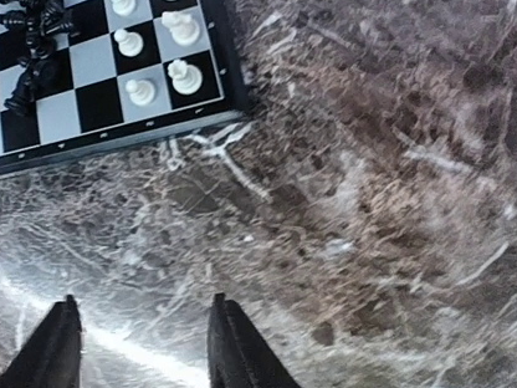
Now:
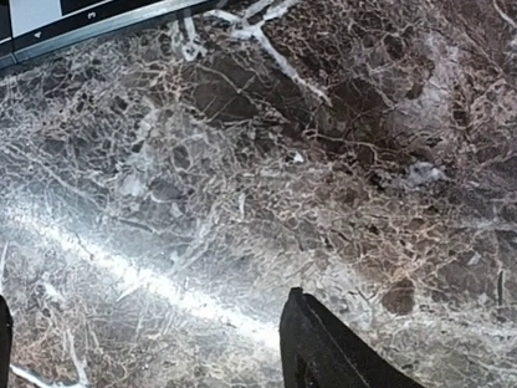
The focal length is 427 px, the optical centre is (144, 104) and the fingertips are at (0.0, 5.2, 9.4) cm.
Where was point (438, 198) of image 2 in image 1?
[349, 263]
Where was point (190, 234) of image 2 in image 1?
[172, 291]
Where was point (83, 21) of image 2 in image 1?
[97, 139]
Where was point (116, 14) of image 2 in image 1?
[122, 136]
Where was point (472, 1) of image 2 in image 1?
[376, 126]
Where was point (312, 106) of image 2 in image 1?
[257, 203]
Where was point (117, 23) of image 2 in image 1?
[122, 142]
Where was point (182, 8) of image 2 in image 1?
[169, 134]
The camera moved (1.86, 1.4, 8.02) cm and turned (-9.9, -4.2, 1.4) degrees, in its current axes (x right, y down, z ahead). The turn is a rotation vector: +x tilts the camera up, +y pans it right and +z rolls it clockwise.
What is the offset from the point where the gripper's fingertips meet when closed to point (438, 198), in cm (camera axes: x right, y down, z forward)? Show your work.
Same point in image 1: (349, 263)
Lens distortion: too large to triangulate
Depth ~ 14.5 cm
Right of the camera ~ 12.2 cm
Down from the camera ~ 3.9 cm
From the fingertips = (right, down, depth) - fingertips = (12.2, 3.9, 14.5) - (0.0, 5.2, 9.4) = (12.2, -1.3, 5.1) cm
Between the fingers? no
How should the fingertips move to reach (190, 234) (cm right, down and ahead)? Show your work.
Same point in image 1: (172, 291)
Lens distortion: too large to triangulate
Depth ~ 18.8 cm
Right of the camera ~ 2.1 cm
Down from the camera ~ 5.9 cm
From the fingertips = (right, down, depth) - fingertips = (2.1, 5.9, 18.8) - (0.0, 5.2, 9.4) = (2.1, 0.7, 9.4) cm
Between the fingers? no
